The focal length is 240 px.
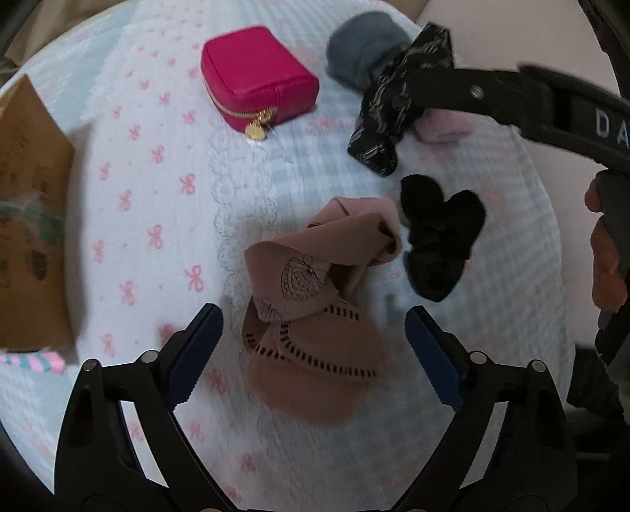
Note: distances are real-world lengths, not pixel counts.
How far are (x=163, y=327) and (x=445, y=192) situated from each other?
194 mm

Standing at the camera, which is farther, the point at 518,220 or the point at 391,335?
the point at 518,220

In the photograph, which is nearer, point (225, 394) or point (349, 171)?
point (225, 394)

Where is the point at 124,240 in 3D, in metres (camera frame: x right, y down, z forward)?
(-0.100, -0.002, 0.099)

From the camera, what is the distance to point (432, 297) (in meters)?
0.13

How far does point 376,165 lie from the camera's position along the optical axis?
145 millimetres

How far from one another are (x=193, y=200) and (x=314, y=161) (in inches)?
2.87

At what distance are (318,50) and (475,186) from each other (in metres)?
0.19

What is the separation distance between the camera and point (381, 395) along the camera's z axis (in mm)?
108

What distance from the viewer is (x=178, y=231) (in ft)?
0.36

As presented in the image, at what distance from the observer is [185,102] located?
0.13m

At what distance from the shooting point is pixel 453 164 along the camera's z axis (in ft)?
0.55

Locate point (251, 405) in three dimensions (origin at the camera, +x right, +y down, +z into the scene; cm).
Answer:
(-2.9, 7.4, 9.1)

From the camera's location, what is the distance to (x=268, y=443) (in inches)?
3.36

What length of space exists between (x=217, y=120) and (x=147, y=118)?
2.12 inches

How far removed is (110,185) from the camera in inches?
4.05

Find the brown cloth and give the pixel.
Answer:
(311,319)

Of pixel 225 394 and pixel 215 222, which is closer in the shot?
pixel 225 394
